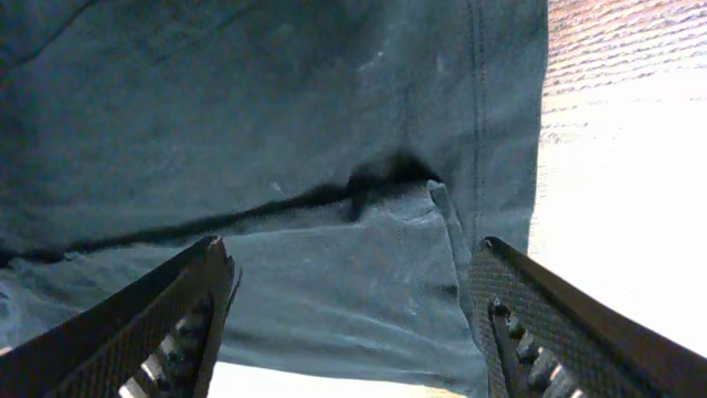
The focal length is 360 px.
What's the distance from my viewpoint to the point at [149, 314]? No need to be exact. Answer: Roughly 7 cm.
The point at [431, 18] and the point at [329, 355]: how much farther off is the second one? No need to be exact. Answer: Roughly 11 cm.
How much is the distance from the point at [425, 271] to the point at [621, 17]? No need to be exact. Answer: Roughly 13 cm.
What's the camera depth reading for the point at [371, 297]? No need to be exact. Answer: Roughly 21 cm.
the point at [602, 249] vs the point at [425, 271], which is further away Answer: The point at [425, 271].
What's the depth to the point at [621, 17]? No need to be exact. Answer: Roughly 12 cm.
